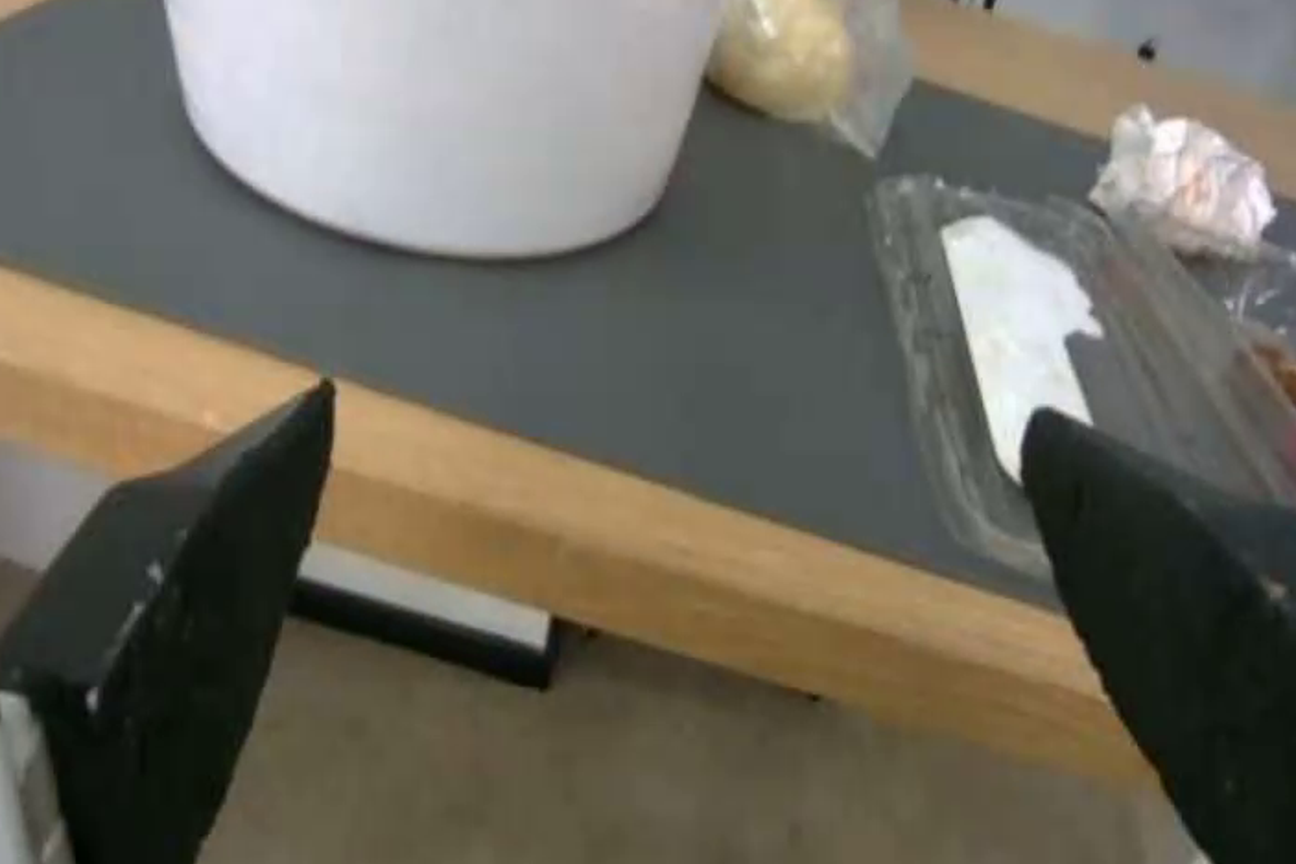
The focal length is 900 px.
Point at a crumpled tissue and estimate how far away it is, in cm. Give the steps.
Pixel: (1184, 183)
Edge pixels: (1109, 143), (1265, 227)
Apparent size = sqrt((1265 - 1109)**2 + (227 - 143)**2) = 177 px
Physical size ~ 8.8 cm
Distance from the camera = focal length * physical size / apparent size = 900 * 8.8 / 177 = 44.7 cm
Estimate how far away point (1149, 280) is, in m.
0.356
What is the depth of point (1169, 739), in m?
0.093
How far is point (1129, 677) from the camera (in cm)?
9.9
